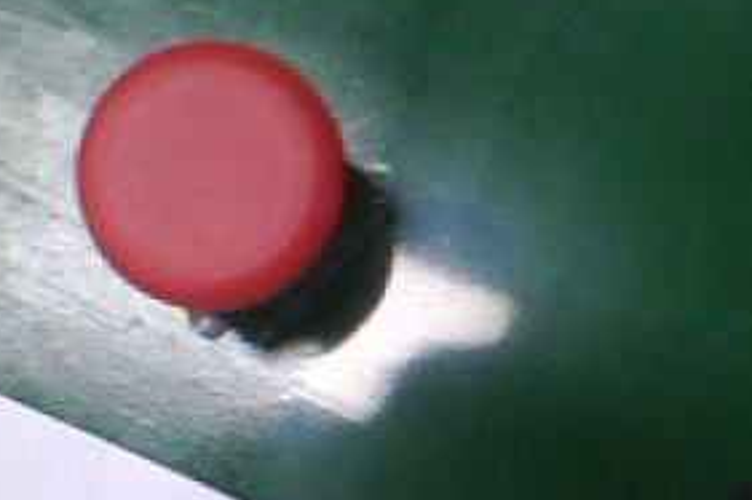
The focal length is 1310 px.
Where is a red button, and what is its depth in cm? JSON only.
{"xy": [215, 167], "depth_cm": 18.4}
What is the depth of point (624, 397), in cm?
24.6
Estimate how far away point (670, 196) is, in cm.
24.9
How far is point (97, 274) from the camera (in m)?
0.257
